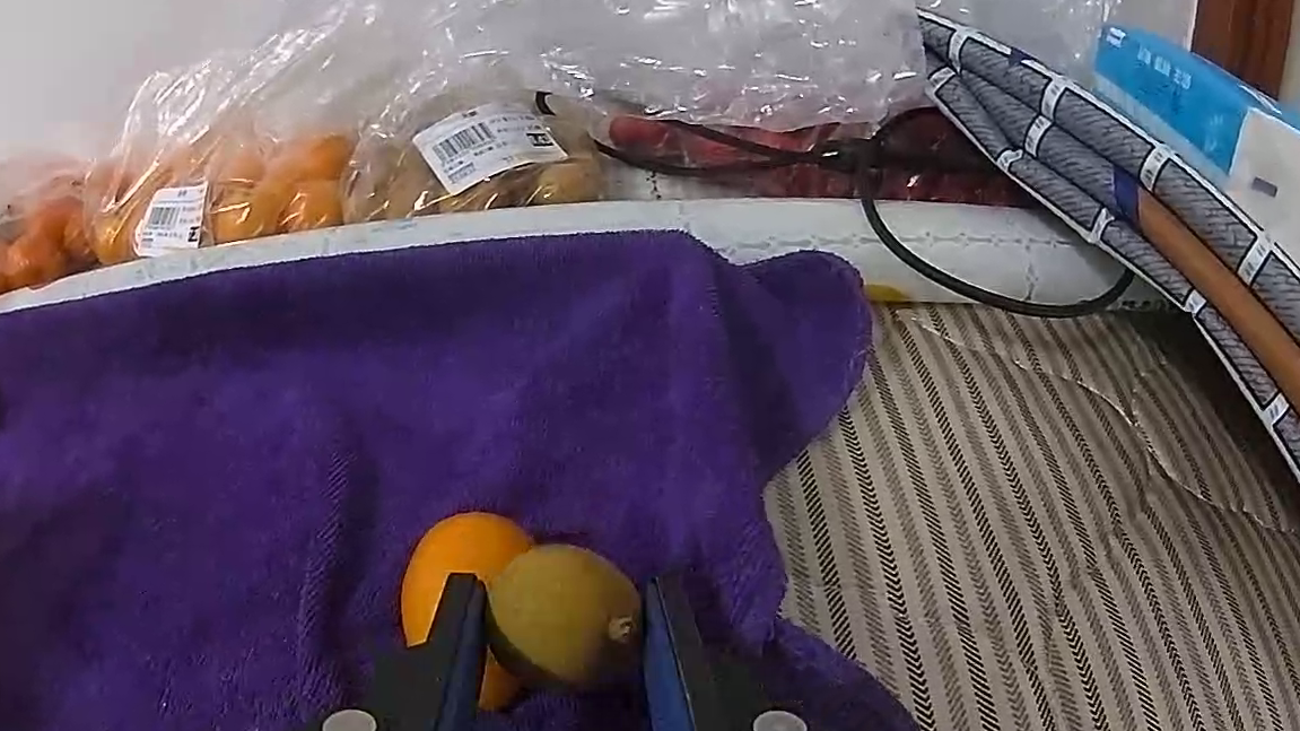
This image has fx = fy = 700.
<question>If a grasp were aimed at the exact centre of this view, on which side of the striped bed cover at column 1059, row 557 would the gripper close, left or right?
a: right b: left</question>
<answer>b</answer>
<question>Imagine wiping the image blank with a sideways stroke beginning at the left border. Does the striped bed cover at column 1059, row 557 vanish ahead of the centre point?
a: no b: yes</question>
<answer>a</answer>
